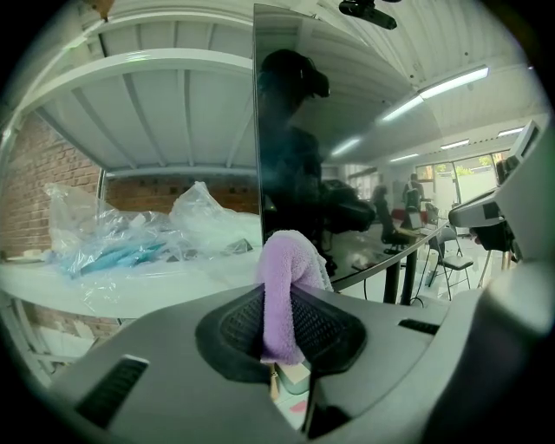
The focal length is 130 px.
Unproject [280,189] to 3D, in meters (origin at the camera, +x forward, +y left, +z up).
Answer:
(0.114, -0.003, 0.028)

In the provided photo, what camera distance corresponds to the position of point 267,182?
0.362ft

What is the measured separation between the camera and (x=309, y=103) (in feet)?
0.37

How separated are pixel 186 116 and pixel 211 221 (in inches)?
14.26

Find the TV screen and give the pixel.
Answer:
(364, 157)

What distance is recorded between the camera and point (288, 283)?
3.68 inches

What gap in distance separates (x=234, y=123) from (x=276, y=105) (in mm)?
405

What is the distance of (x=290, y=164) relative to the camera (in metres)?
0.11

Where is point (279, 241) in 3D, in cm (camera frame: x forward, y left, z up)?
(10.3, -0.2, -1.6)

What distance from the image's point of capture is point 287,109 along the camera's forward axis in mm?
107

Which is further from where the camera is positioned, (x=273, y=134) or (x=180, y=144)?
(x=180, y=144)

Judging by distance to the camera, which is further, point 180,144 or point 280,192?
point 180,144

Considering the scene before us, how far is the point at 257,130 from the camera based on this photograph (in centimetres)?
10.3

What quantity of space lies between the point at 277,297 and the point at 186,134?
59.1 cm

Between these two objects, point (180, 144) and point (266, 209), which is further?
point (180, 144)

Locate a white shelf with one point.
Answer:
(122, 290)

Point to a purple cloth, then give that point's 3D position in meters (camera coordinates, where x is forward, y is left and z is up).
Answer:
[284, 287], at (0.091, -0.005, -0.049)

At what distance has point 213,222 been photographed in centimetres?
26.4

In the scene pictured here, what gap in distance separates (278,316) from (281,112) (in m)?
0.18

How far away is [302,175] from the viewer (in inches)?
4.67
